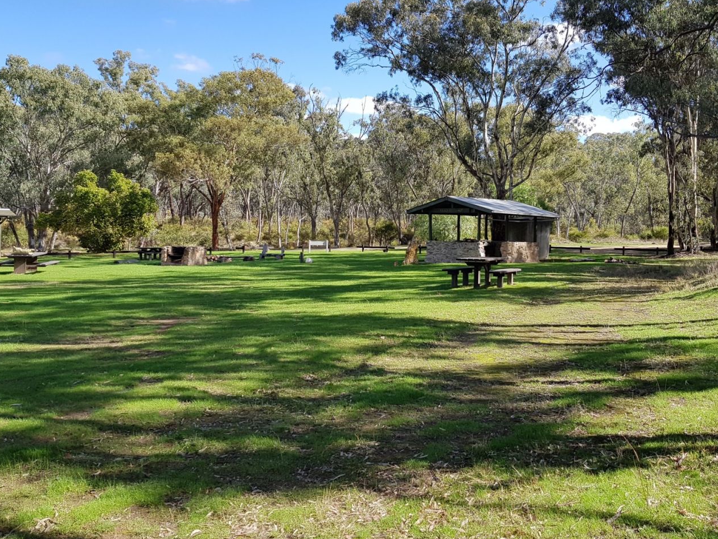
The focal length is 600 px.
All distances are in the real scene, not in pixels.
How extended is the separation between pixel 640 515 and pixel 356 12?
114 feet

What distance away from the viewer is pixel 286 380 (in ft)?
23.4

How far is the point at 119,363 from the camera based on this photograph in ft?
26.5

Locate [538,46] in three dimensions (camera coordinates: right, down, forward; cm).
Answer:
(1062, -1319, 3437)

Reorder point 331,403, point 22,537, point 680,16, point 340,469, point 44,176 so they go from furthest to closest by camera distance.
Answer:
point 44,176
point 680,16
point 331,403
point 340,469
point 22,537

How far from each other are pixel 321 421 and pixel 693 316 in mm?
7707

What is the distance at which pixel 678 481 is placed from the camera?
3932 millimetres

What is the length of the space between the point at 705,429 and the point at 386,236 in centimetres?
5234

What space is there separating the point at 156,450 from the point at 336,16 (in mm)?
34465

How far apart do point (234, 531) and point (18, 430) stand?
9.35 ft

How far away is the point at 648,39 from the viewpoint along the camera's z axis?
22534mm

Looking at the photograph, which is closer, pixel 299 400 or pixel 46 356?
pixel 299 400

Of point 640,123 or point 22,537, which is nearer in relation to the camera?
point 22,537

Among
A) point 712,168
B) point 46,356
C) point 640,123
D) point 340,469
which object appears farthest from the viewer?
point 640,123

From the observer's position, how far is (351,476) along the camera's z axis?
4.43m

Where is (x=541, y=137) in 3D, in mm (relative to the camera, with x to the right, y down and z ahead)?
(11721, -8471, 37470)

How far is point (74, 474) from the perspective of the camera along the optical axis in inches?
177

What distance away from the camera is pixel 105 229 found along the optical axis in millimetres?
36043

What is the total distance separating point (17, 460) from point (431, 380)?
413 cm

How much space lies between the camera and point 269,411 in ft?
19.7

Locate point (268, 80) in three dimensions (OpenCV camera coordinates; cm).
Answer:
(-668, -1405, 4452)

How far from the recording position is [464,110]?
36.0m
